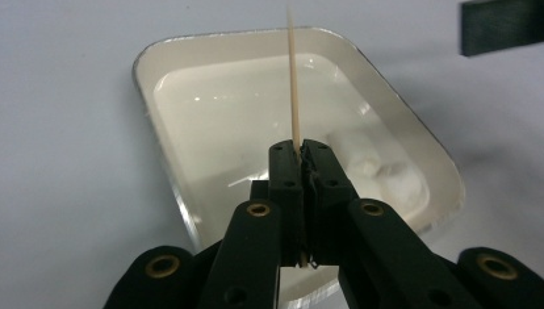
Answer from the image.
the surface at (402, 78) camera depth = 23.4 cm
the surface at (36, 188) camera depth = 11.9 cm
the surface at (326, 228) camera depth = 7.7 cm
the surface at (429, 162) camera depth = 17.3 cm
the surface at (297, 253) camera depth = 7.7 cm
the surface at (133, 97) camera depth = 15.6 cm
